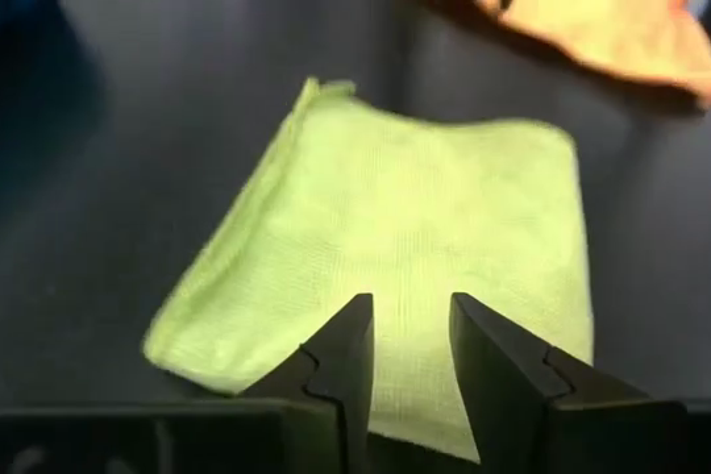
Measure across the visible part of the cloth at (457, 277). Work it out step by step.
Actual span ≈ 16.6 cm
Opposite edges: (227, 215), (591, 314)
Apparent span = √((591 - 227)² + (314 - 215)²) = 377 px
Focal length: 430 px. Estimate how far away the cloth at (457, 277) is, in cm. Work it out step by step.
Depth = focal length × actual span / apparent span = 430 × 16.6 / 377 = 18.9 cm
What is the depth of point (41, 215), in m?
0.186
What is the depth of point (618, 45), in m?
0.315
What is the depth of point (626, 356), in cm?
18.2
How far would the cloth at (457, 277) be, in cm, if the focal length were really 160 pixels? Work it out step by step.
Depth = focal length × actual span / apparent span = 160 × 16.6 / 377 = 7.0 cm
